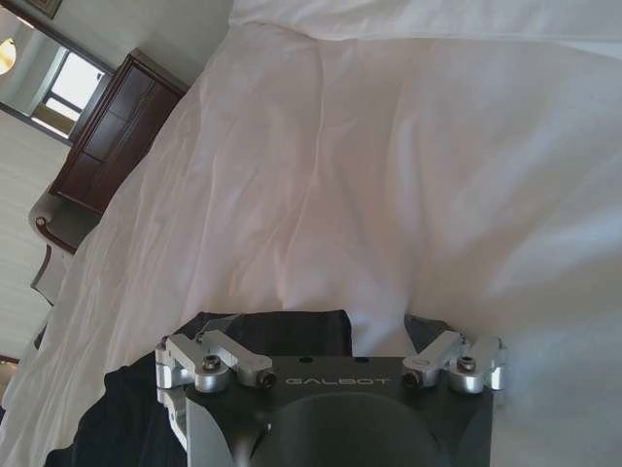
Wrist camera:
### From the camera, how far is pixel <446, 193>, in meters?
0.199 meters

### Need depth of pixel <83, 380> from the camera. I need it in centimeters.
55.6 centimeters

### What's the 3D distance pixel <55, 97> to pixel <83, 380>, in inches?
117.5 inches

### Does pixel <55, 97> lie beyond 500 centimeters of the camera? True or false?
false

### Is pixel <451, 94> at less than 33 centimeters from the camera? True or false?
true

